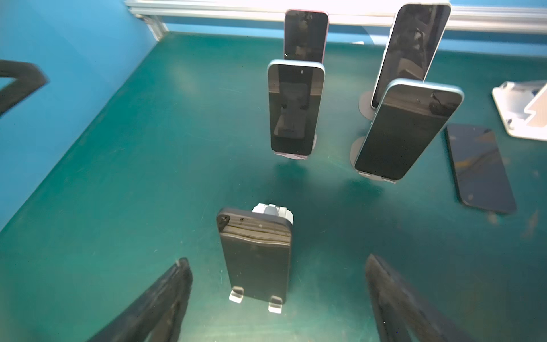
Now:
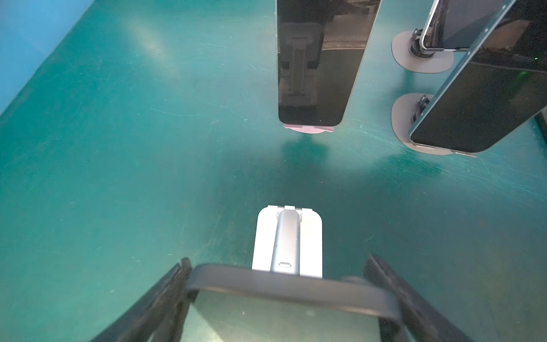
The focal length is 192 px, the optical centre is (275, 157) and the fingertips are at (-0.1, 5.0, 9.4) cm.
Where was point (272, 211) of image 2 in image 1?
[261, 207]
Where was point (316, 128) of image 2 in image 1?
[295, 156]
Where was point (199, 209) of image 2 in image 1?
[214, 204]
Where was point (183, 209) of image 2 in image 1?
[203, 203]
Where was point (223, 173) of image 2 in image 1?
[231, 181]
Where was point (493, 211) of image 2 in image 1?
[408, 221]
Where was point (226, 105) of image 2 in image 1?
[237, 134]
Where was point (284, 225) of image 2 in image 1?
[267, 214]
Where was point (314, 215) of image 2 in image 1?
[287, 212]
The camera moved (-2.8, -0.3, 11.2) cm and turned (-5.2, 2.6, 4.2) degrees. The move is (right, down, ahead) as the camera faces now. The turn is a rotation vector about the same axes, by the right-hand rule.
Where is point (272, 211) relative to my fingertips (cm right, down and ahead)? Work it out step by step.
Same point in image 1: (261, 207)
Lens distortion: small
Corrected for the turn = (261, 207) rotated by (5.2, -2.6, -4.2) degrees = (256, 190)
Shift in y = 190 - 211 = -21 px
Pixels from centre = 190 - 157 = 33 px
Depth = (focal length × move down - pixels from centre × move ahead) / shift = (192 × (-0.3) - 33 × 11.2) / (-21) = (-57.6 - 369.6) / (-21) = -427.2 / (-21) = 20.3 cm
Right of the camera ≈ -0.3 cm
Down from the camera ≈ 5.3 cm
Offset = (right, down, depth) - fingertips = (-0.3, 5.3, 20.3) - (-0.1, 5.0, 9.4) = (-0.2, 0.3, 10.9) cm
If I closed now, would that point be between the fingertips? no
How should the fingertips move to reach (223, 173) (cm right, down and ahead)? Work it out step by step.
Same point in image 1: (231, 181)
Lens distortion: small
Corrected for the turn = (231, 181) rotated by (5.2, -2.6, -4.2) degrees = (223, 167)
Shift in y = 167 - 173 = -6 px, too small to triangulate
Depth ≈ 23.6 cm
Right of the camera ≈ -6.4 cm
Down from the camera ≈ 1.8 cm
Offset = (right, down, depth) - fingertips = (-6.4, 1.8, 23.6) - (-0.1, 5.0, 9.4) = (-6.3, -3.2, 14.2) cm
If I closed now, would that point be between the fingertips? no
